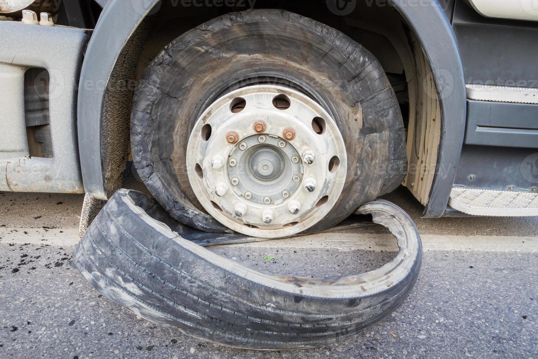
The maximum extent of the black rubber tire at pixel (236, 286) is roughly 1.04 meters.
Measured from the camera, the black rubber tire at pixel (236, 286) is 1.25 meters away.
